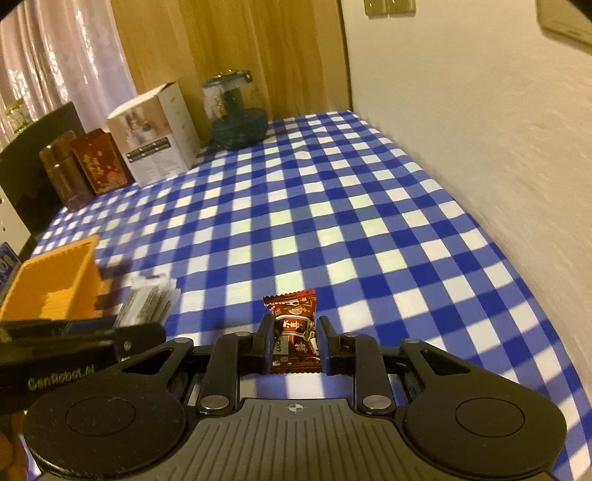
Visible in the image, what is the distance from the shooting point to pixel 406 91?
0.366 meters

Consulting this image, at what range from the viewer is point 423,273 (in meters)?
0.261

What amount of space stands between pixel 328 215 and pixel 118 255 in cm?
33.2

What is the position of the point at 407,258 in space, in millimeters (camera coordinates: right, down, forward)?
(121, 2, 279)

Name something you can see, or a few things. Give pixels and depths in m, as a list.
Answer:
- small red wrapped candy (294, 331): 0.137 m

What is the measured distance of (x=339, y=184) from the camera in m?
0.395

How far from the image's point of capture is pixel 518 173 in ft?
0.661

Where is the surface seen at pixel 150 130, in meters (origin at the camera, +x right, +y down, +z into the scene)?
(-0.287, -0.249, 0.450)

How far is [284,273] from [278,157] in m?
0.287

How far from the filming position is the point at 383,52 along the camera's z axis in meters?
0.378

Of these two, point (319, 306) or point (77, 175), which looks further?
point (77, 175)

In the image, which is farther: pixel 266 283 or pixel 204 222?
pixel 204 222

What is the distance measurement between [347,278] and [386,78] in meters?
0.390

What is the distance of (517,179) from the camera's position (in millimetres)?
206

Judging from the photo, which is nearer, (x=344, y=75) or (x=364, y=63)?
(x=364, y=63)

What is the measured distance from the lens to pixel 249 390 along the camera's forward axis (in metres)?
0.210

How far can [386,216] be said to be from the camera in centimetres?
33.0

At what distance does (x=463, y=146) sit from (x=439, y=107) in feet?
0.232
